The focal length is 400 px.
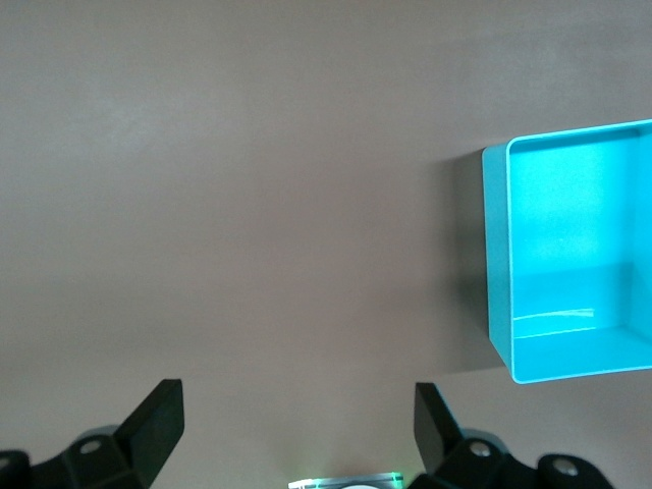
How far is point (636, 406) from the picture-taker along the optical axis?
25.41 inches

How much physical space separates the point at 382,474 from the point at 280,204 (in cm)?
49.2

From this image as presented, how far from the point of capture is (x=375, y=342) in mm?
615

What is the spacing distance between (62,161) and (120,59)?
6.46 inches

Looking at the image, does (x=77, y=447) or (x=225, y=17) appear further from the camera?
(x=225, y=17)

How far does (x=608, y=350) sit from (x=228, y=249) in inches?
22.33

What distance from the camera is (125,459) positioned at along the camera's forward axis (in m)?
0.11

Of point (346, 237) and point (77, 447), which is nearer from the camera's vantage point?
point (77, 447)

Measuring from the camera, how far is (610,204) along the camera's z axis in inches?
22.38

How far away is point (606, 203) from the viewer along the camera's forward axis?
56.8 cm

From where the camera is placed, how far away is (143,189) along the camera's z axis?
1.829 feet

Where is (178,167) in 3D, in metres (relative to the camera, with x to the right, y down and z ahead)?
(-0.210, -0.110, 0.551)

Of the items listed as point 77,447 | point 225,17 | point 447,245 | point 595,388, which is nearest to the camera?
point 77,447

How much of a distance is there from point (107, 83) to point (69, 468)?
0.56m

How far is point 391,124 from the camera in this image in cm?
54.0

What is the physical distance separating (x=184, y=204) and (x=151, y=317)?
0.19 meters

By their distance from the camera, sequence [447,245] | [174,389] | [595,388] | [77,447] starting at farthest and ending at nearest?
[595,388], [447,245], [174,389], [77,447]

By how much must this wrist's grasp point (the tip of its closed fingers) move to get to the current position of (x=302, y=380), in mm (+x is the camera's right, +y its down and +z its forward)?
(-31, 155, 466)

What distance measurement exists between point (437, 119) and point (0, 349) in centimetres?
74.8

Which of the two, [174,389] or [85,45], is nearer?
[174,389]

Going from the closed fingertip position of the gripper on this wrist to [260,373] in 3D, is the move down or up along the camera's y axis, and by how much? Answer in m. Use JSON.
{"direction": "down", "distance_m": 0.143}

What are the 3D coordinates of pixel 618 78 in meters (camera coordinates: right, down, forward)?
(0.393, -0.226, 0.528)

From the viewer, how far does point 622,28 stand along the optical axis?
51.4 centimetres

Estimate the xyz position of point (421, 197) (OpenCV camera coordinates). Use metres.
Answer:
(0.132, -0.070, 0.563)

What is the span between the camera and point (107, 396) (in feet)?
2.08

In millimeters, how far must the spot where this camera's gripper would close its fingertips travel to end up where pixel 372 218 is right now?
424

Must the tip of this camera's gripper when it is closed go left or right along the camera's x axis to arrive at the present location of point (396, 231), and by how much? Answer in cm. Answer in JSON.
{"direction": "right", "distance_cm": 11.0}
